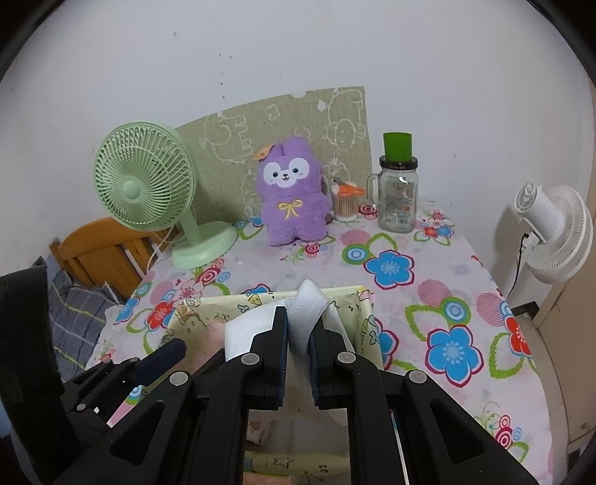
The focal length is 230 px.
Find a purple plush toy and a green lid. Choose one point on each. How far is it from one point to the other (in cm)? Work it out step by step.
Purple plush toy: pixel (294, 211), depth ≈ 41.8 cm
Green lid: pixel (398, 143), depth ≈ 32.3 cm
Offset across the image ≈ 20.2 cm
Depth offset = 41.8 − 32.3 = 9.5 cm
Total distance = √(offset across the image² + depth offset²) = √(20.2² + 9.5²) = 22.3 cm
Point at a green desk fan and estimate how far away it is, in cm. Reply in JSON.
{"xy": [143, 171], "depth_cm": 29.0}
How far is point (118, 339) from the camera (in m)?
0.317
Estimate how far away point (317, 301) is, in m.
0.118
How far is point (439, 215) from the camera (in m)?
0.436
